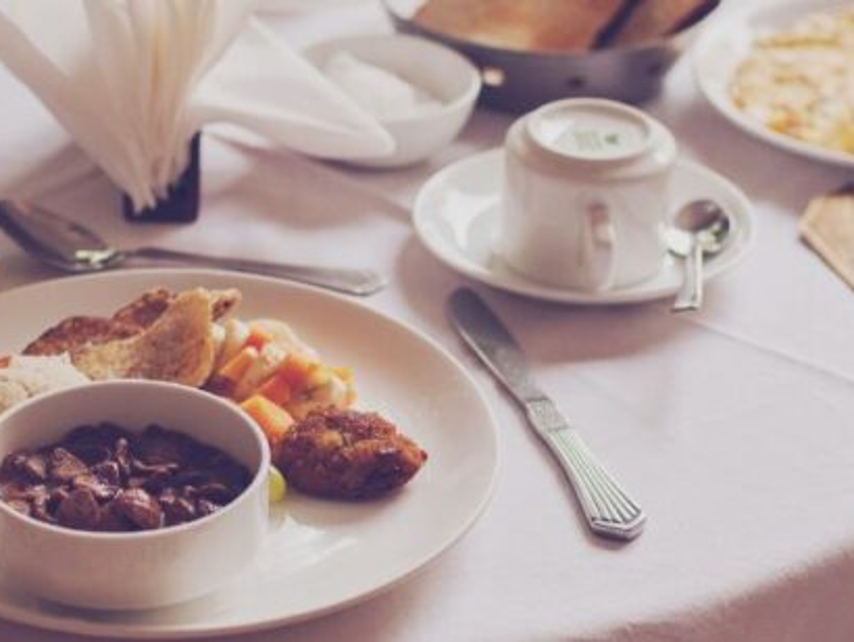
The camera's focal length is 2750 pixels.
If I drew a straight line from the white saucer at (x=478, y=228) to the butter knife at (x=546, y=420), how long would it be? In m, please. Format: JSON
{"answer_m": 0.18}
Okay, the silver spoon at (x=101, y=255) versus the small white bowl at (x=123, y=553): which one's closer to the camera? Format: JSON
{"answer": "small white bowl"}
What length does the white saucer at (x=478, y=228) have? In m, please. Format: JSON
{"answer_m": 0.16}
